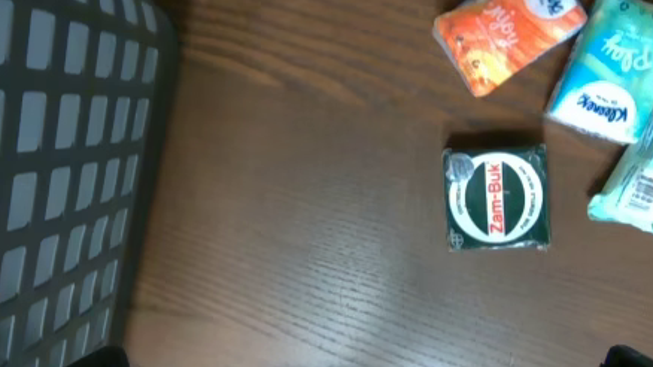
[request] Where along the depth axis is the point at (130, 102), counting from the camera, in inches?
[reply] 11.4in
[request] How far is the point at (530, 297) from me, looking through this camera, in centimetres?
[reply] 31.3cm
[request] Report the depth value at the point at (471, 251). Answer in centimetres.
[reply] 31.9cm
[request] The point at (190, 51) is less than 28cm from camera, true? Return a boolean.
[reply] False
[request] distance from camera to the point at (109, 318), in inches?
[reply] 13.6in
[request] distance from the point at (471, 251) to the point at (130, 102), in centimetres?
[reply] 23.2cm
